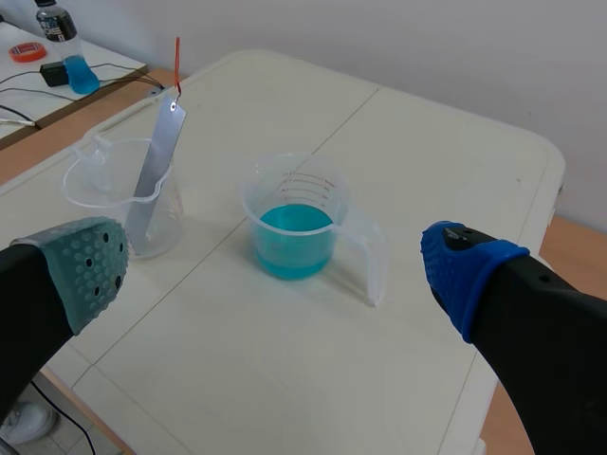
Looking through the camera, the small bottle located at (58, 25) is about 82.3 centimetres away.
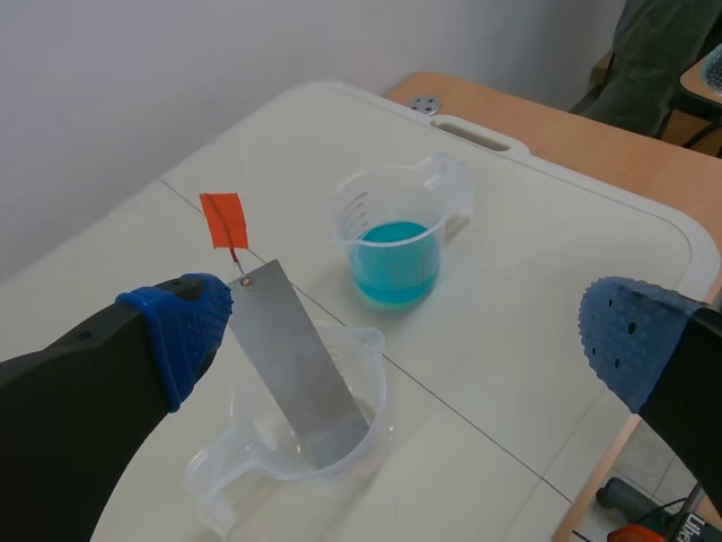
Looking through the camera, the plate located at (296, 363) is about 28.4 centimetres away.
